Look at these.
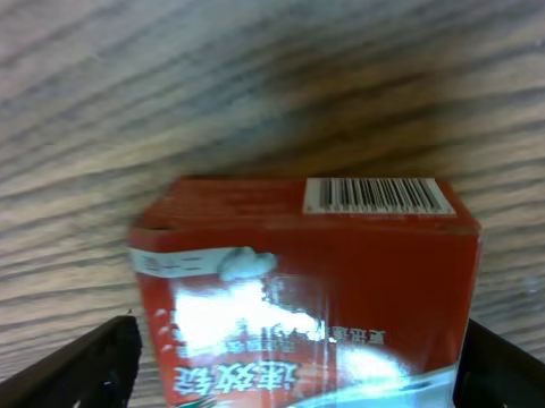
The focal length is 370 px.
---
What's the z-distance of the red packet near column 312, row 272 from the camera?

About 7 centimeters from the camera.

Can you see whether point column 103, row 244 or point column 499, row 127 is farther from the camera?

Point column 103, row 244 is further.

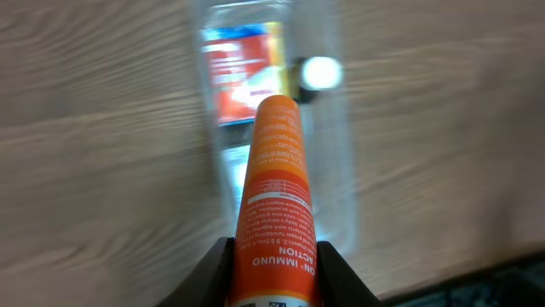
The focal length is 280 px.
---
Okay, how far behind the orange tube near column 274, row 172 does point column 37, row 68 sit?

Depth difference is 22 centimeters.

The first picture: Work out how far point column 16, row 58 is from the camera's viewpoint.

About 10 centimeters from the camera.

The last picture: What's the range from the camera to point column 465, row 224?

It's 44 centimeters away.

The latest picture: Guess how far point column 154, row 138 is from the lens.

Somewhere near 35 centimeters.

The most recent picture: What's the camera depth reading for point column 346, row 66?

Roughly 38 centimeters.

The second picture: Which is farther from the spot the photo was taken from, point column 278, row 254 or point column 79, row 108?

Point column 79, row 108 is further away.

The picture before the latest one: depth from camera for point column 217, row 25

Estimated at 9 centimeters.

